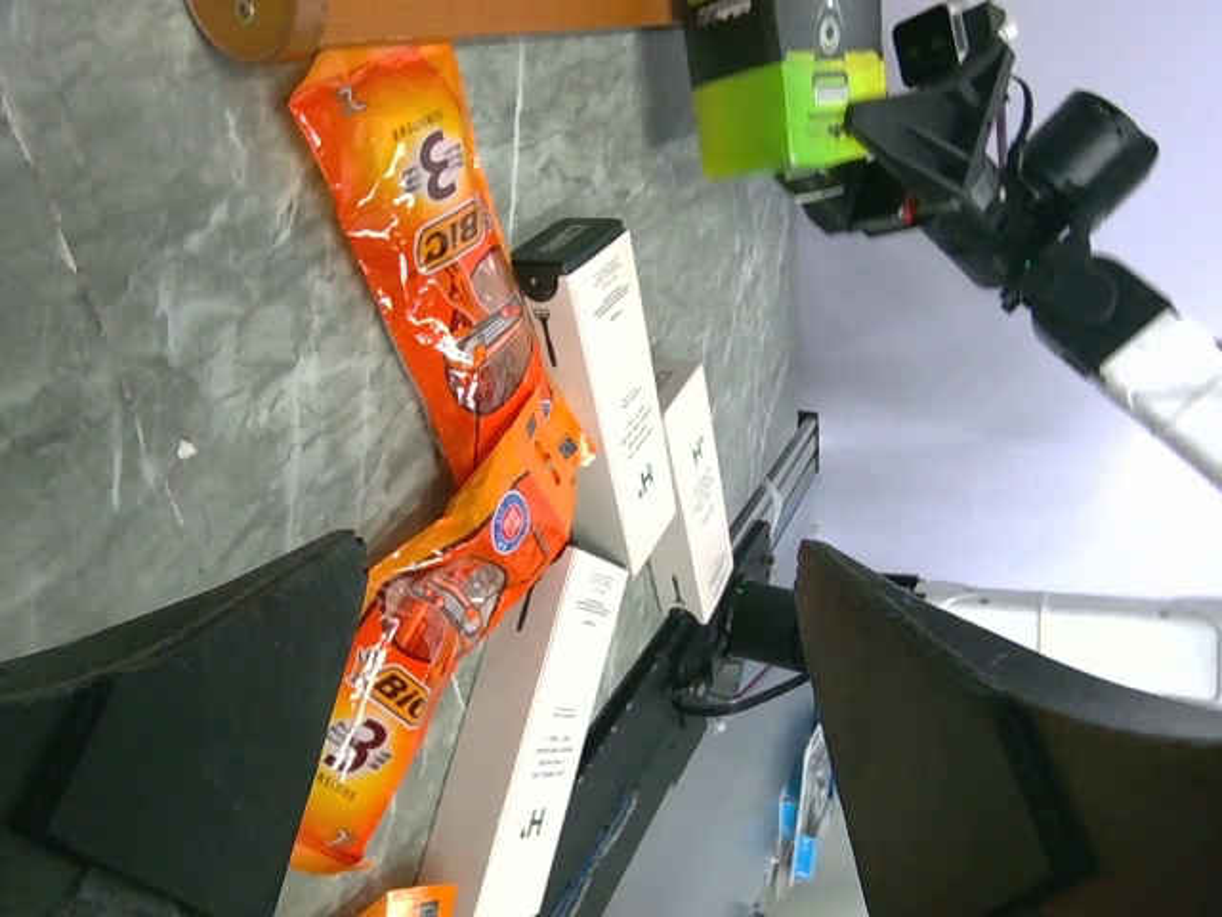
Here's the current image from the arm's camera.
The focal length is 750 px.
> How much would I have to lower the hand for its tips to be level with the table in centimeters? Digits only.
12.5
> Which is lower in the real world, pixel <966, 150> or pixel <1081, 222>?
pixel <966, 150>
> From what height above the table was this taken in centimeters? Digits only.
19.9
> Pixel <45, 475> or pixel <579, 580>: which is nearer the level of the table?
pixel <45, 475>
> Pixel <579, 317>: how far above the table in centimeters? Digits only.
3.3
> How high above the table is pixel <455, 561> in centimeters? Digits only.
2.1
